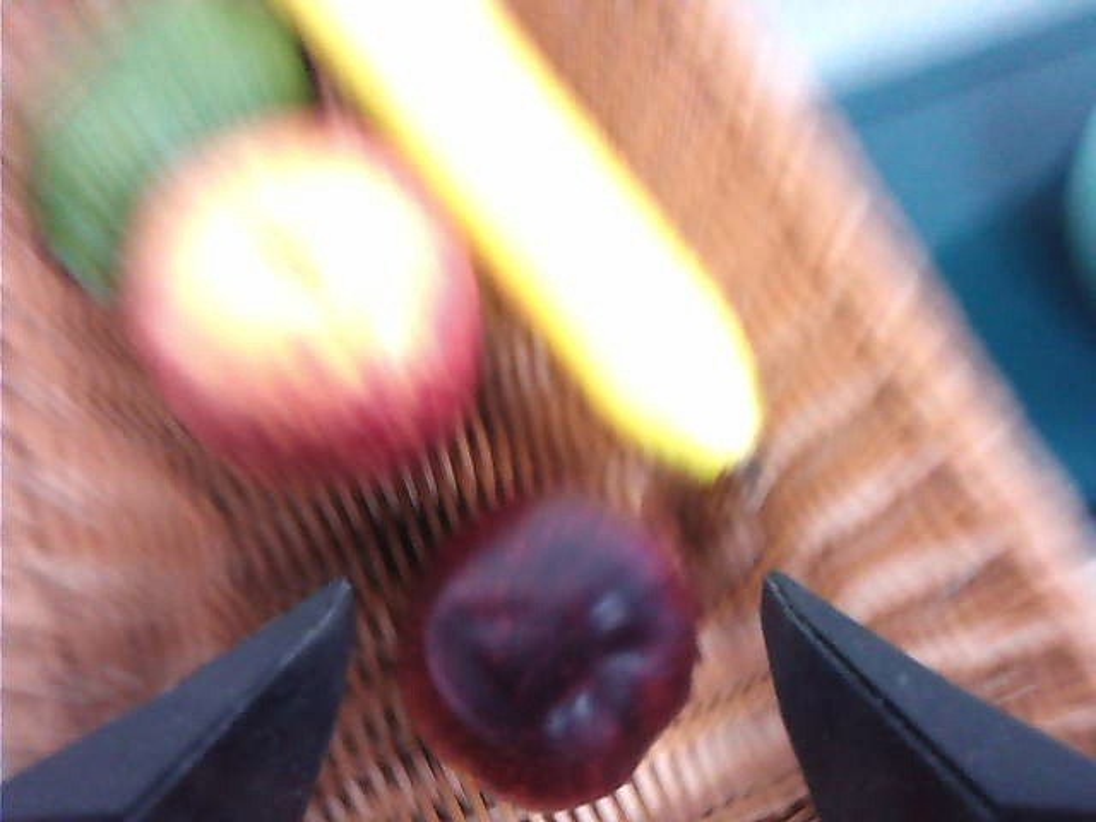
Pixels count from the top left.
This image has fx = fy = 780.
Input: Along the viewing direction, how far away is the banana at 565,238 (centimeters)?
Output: The camera is 18.7 cm from the banana at 565,238.
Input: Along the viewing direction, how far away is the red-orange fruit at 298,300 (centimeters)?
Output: The camera is 15.0 cm from the red-orange fruit at 298,300.
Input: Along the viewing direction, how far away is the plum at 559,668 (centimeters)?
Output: The camera is 13.6 cm from the plum at 559,668.
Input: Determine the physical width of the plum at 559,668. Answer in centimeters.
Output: 5.2 cm
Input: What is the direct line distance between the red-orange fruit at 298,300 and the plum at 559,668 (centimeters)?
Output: My estimate is 8.4 cm.
